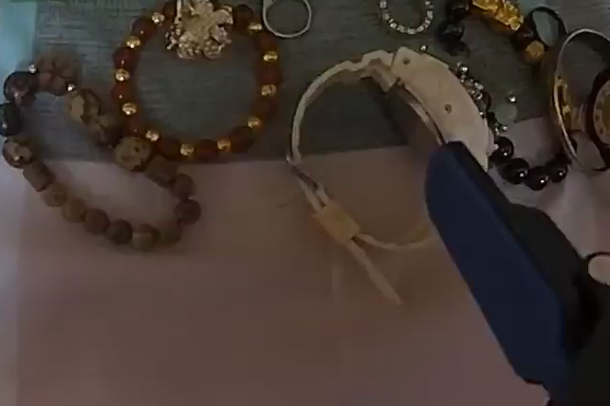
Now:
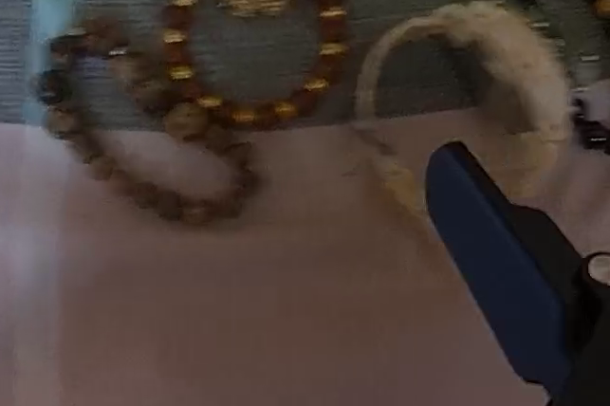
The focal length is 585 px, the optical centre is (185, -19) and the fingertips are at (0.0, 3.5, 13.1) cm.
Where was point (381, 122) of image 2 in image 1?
[314, 158]
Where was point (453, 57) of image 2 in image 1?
[382, 99]
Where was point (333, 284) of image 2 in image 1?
[268, 304]
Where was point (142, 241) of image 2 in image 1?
[92, 264]
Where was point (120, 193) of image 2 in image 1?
[72, 219]
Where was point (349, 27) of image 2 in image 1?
[284, 70]
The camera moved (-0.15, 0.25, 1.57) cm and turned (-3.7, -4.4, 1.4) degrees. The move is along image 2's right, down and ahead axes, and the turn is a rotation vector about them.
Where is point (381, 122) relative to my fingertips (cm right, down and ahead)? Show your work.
Same point in image 1: (314, 158)
Lens distortion: too large to triangulate
Depth ≈ 16.6 cm
Right of the camera ≈ 5.9 cm
Down from the camera ≈ 4.2 cm
Offset = (right, down, depth) - fingertips = (5.9, 4.2, 16.6) - (0.0, 3.5, 13.1) = (5.9, 0.7, 3.5) cm
Between the fingers? no
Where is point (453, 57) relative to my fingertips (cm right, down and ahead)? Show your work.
Same point in image 1: (382, 99)
Lens distortion: too large to triangulate
Depth ≈ 17.2 cm
Right of the camera ≈ 8.6 cm
Down from the camera ≈ 2.4 cm
Offset = (right, down, depth) - fingertips = (8.6, 2.4, 17.2) - (0.0, 3.5, 13.1) = (8.6, -1.1, 4.1) cm
Between the fingers? no
